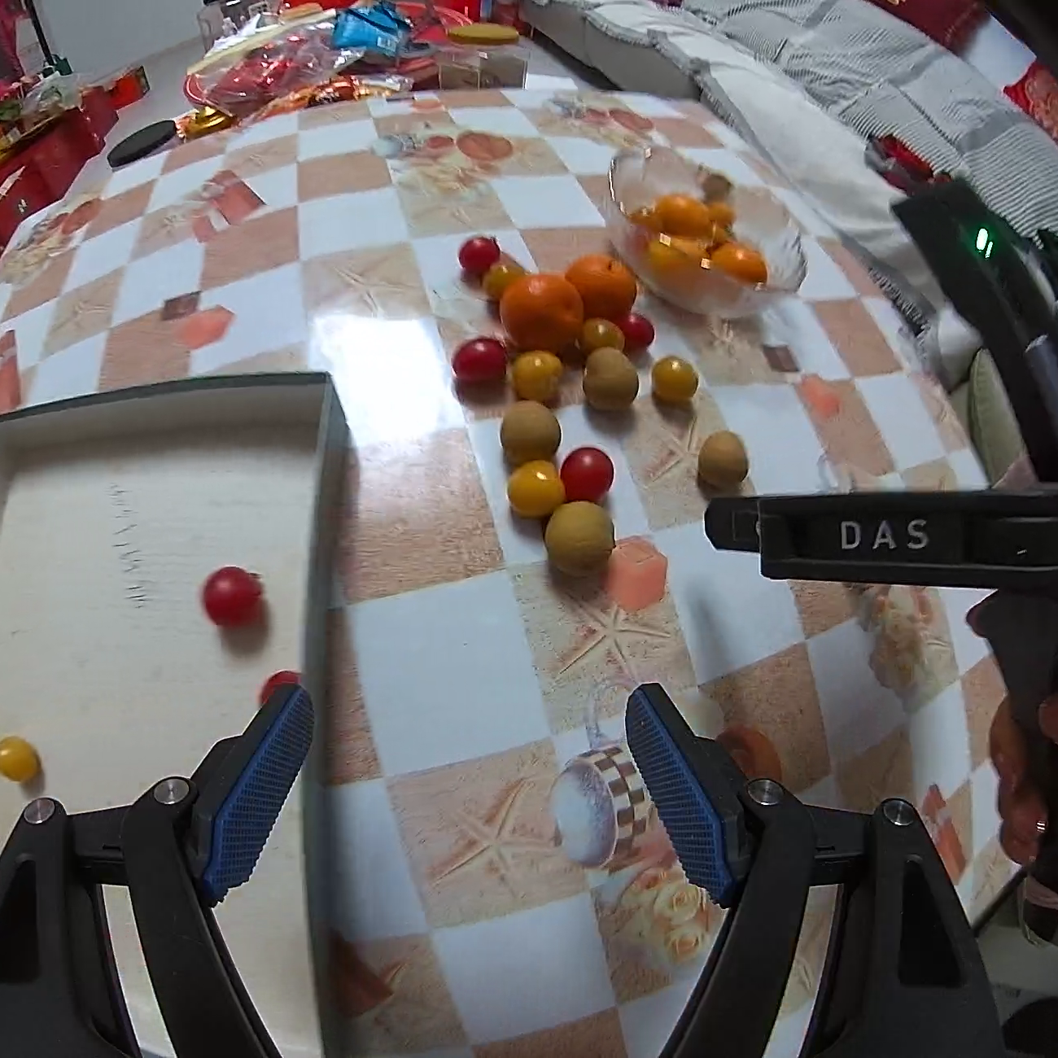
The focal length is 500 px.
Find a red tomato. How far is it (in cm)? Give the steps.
Pixel: (588, 472)
Edges: (560, 474), (613, 474)
Size in pixels = 613 − 560 = 53 px
Actual size ≈ 2.1 cm
Depth = focal length × actual size / size in pixels = 500 × 2.1 / 53 = 19.8 cm
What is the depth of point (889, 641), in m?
0.191
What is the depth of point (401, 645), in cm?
18.4
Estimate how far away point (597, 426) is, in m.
0.215
